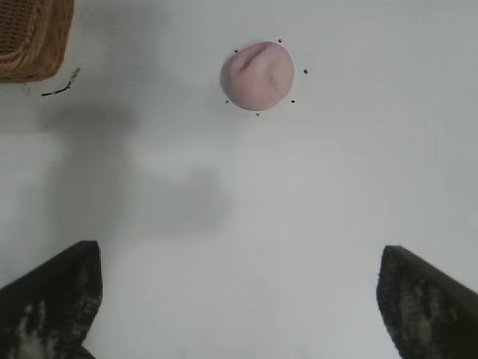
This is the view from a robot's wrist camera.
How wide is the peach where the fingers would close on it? Around 76 millimetres.
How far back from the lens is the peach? Around 362 millimetres.
